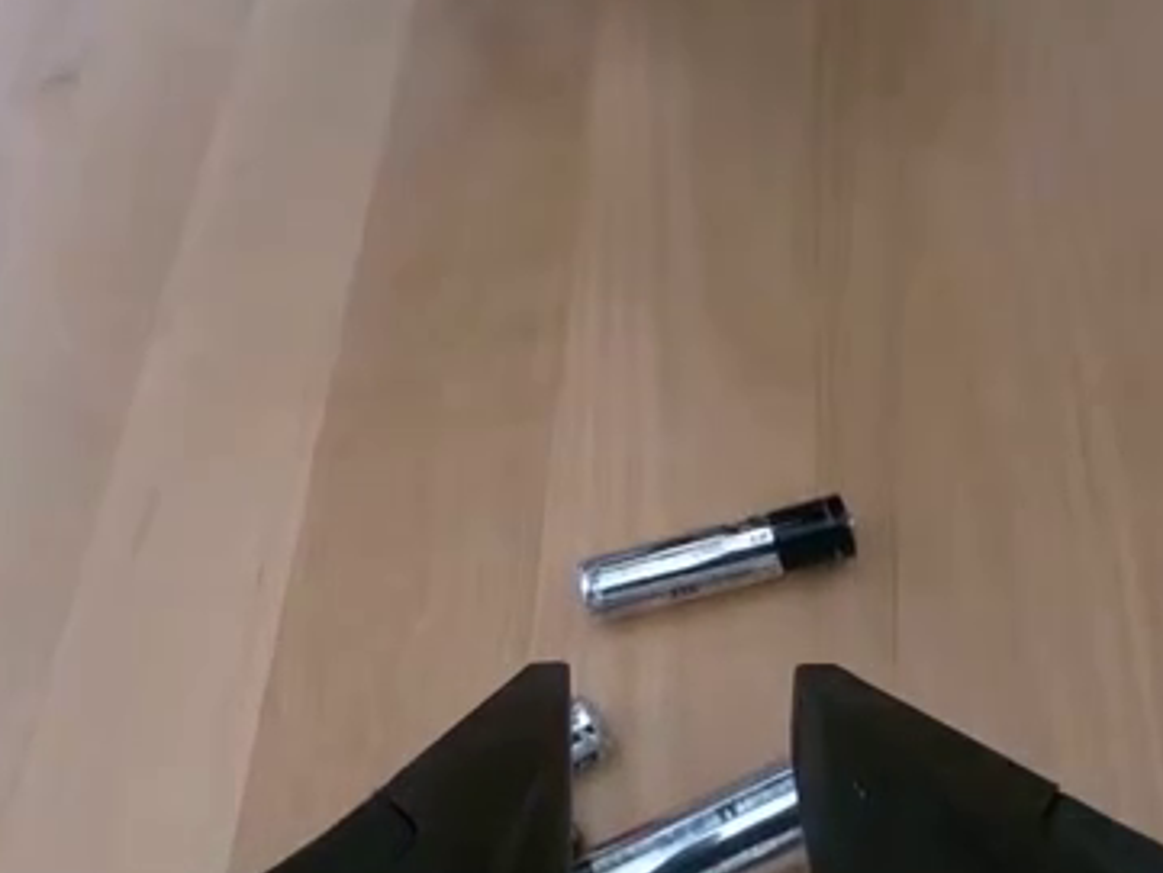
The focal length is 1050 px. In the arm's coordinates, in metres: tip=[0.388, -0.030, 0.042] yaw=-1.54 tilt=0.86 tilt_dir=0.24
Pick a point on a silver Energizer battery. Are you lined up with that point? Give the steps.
Silver Energizer battery: at (671, 871)
Where the gripper would land, going straight down: (748, 804)
Error right in the picture ≈ -0.011 m
Error up in the picture ≈ -0.009 m
Picture right, in the arm's axes = (cos(yaw), sin(yaw)) = (cos(-1.54), sin(-1.54)) = (0.031, -1.000)
Picture up, in the arm's axes = (-sin(yaw), cos(yaw)) = (1.000, 0.031)
Move = error right * picture right + error up * picture up = -0.011 * (0.031, -1.000) + (-0.009) * (1.000, 0.031) = (-0.009, 0.011) m
Goal = tip + move = (0.388, -0.030) + (-0.009, 0.011) = (0.379, -0.019) m
Length of the move = sqrt((-0.009)^2 + 0.011^2) = 0.014 m
Lined up (within 0.02 m)? 0.014 < 0.02, so yes
